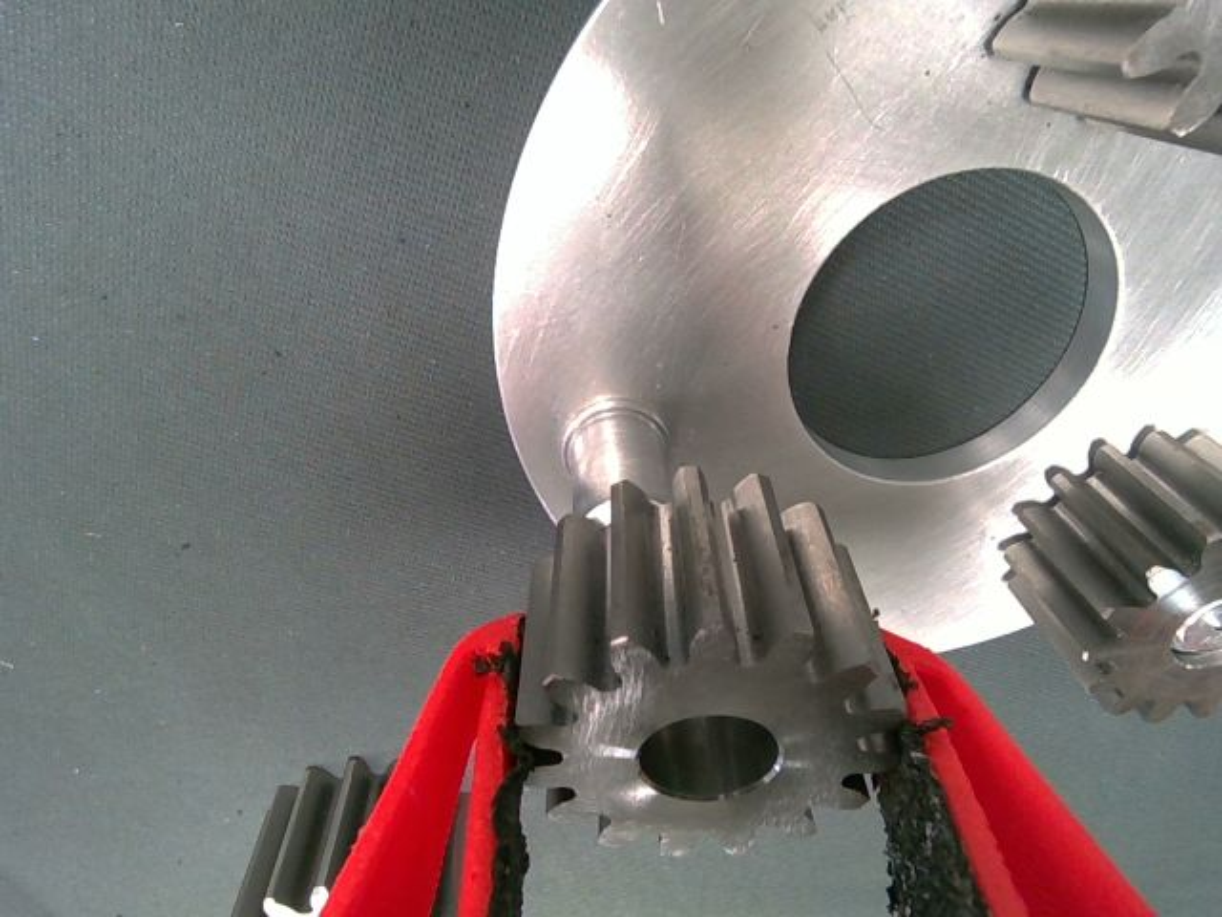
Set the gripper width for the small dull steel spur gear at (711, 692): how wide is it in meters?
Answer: Somewhere near 0.038 m.
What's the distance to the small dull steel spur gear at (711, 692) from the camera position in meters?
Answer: Maybe 0.073 m.
